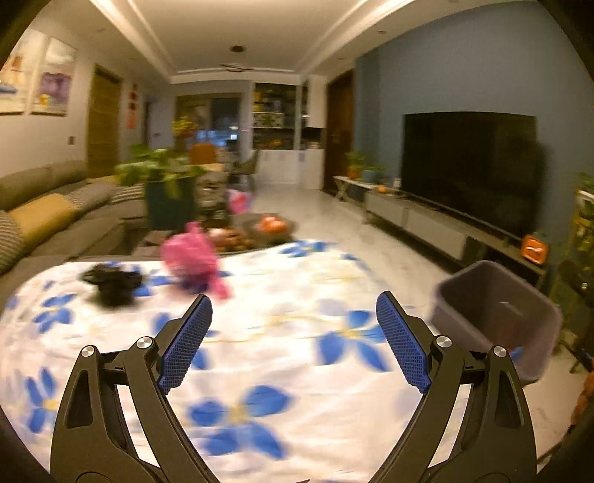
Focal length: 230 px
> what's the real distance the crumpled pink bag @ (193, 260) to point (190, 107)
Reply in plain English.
The segment joining the crumpled pink bag @ (193, 260) and point (190, 107) has a length of 5.16 m.
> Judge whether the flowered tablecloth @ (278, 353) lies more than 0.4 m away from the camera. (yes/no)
no
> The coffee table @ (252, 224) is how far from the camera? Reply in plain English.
The camera depth at the coffee table @ (252, 224) is 0.95 m.
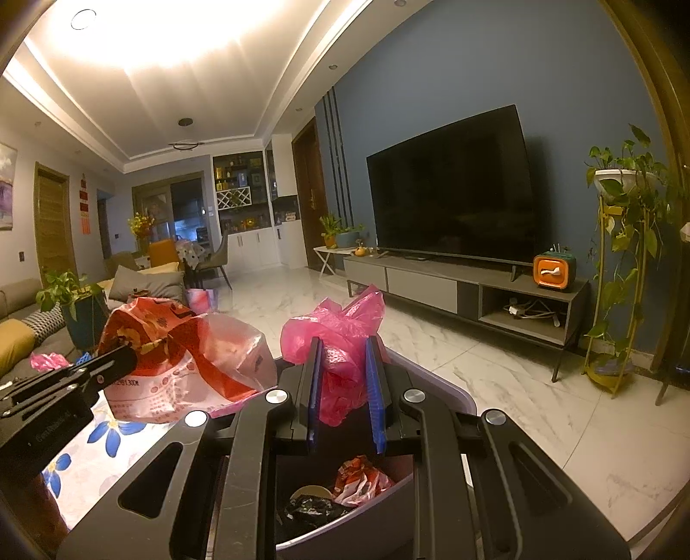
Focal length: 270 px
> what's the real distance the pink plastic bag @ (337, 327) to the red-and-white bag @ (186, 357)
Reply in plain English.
The segment joining the pink plastic bag @ (337, 327) and the red-and-white bag @ (186, 357) has a length of 0.11 m.
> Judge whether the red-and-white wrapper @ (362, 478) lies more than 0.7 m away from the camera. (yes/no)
no
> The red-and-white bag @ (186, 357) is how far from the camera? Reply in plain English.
The camera depth at the red-and-white bag @ (186, 357) is 0.16 m.
